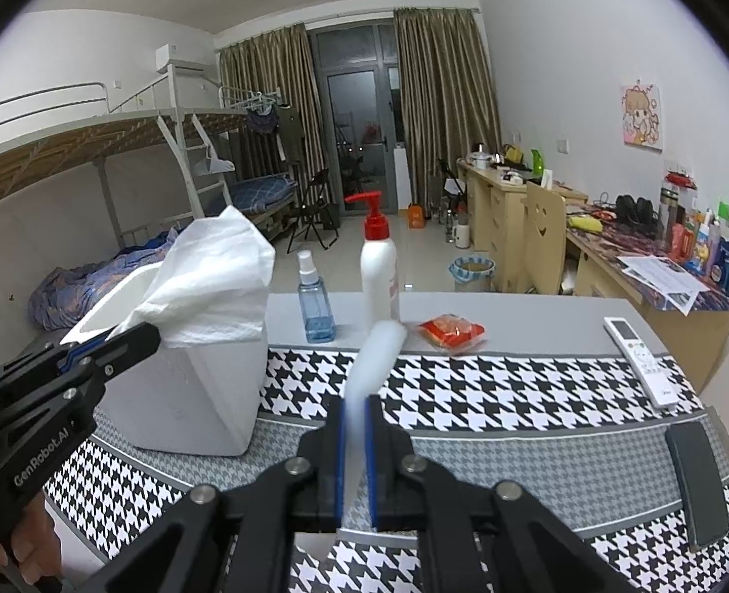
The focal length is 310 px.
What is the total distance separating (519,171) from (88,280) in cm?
302.5

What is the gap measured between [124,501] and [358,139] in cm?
402.5

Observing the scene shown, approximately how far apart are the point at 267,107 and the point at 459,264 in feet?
7.669

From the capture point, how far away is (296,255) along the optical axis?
9.664 ft

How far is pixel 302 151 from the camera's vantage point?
11.308 ft

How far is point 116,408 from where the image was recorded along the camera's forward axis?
22.6 cm

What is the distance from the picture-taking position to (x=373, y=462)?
0.075m

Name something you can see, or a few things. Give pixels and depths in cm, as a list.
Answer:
- soft white foam stick (379, 354): 12.8 cm
- black-and-white houndstooth cloth (505, 385): 32.0 cm

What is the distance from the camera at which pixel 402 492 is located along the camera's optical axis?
2.58 inches

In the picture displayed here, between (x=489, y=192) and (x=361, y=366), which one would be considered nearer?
(x=361, y=366)

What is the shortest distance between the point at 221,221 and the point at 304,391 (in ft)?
0.806

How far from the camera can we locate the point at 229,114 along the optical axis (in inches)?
86.93

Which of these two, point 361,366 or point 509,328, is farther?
point 509,328

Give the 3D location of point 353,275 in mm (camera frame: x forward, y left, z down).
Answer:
(2397, 85, -164)

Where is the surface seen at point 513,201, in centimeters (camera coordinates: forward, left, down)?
(152.2, -82.4, -53.9)

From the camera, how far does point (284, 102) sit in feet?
10.521

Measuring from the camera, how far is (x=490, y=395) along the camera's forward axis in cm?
31.0

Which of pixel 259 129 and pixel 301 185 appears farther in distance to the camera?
pixel 301 185
